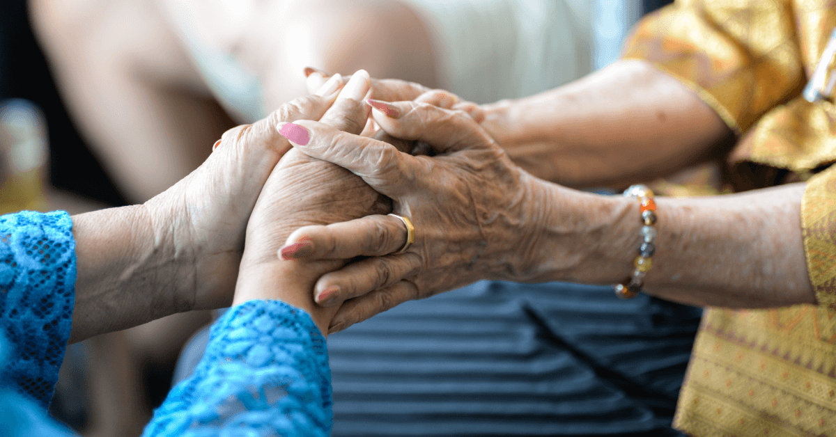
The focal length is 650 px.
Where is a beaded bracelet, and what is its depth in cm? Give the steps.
Pixel: (646, 243)
Endpoints: (631, 298), (646, 186)
Size in the image = sqrt((646 - 631)^2 + (298 - 186)^2) = 113 px
True size: about 6.6 cm
Distance from the camera = focal length * true size / size in the image = 650 * 6.6 / 113 = 38.0 cm
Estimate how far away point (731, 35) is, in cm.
46.0
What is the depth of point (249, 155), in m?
0.319
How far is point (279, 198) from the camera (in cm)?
31.1
